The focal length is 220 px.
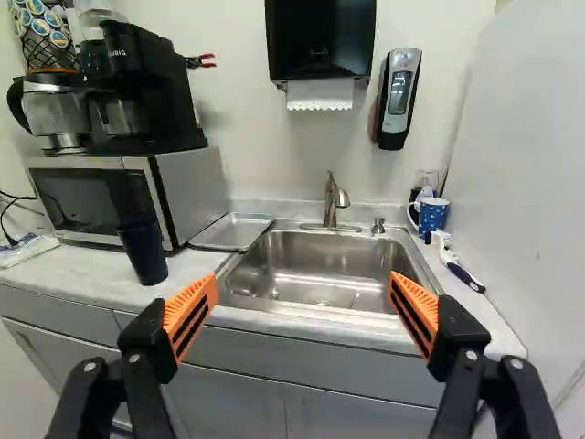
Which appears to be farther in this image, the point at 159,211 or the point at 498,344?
the point at 159,211

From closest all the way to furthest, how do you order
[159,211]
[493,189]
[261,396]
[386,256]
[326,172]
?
[493,189] < [261,396] < [159,211] < [386,256] < [326,172]

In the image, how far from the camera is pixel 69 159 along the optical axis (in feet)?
2.047

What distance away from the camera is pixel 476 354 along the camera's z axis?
10.6cm

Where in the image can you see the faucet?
(334, 200)

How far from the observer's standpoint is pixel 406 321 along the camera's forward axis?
0.151 metres

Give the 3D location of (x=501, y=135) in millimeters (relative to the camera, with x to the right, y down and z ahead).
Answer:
(486, -226, 518)

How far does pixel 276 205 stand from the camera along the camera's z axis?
1.021 m

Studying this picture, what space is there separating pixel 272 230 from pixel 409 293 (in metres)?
0.793

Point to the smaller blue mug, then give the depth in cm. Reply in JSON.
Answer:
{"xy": [431, 217], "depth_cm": 76.5}

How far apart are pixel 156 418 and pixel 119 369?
0.131 ft

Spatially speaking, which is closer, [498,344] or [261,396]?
[498,344]

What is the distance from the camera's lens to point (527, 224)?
422 millimetres

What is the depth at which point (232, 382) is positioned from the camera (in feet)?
1.929

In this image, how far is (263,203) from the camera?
1.028 meters

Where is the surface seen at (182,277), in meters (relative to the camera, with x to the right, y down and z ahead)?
(-0.340, 0.140, 0.625)

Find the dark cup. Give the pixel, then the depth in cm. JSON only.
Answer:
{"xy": [143, 251], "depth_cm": 54.7}

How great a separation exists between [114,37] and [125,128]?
0.255 metres

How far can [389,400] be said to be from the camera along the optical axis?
1.679ft

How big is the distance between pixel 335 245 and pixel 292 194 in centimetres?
31.4

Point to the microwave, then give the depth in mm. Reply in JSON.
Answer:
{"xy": [83, 196], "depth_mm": 677}

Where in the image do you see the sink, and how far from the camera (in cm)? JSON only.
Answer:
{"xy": [329, 261], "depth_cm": 91.5}

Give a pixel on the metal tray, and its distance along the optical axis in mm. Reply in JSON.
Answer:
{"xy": [233, 233], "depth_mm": 880}
